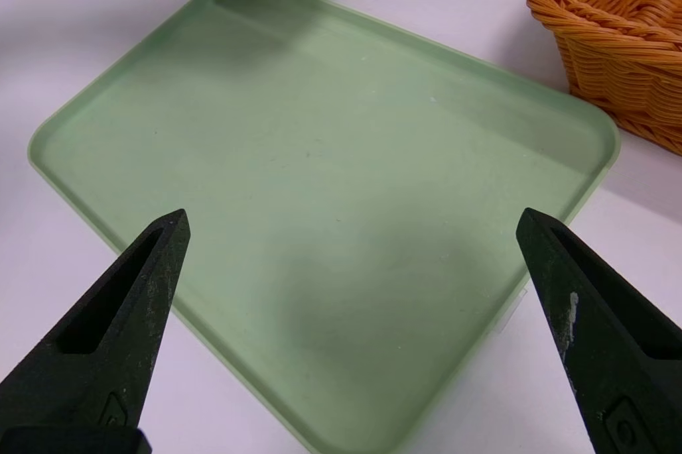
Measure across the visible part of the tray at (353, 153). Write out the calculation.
Real span ≈ 27.2 cm
Edge pixels: (184, 321), (458, 52)
Span in pixels = √((458 − 184)² + (321 − 52)²) = 384 px
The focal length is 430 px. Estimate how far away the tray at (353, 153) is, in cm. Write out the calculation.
Depth = focal length × real span ÷ span in pixels = 430 × 27.2 ÷ 384 = 30.5 cm
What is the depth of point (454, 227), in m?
0.263
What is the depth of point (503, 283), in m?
0.242
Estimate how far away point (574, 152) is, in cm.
27.0
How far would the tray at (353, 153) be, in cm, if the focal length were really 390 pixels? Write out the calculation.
Depth = focal length × real span ÷ span in pixels = 390 × 27.2 ÷ 384 = 27.6 cm
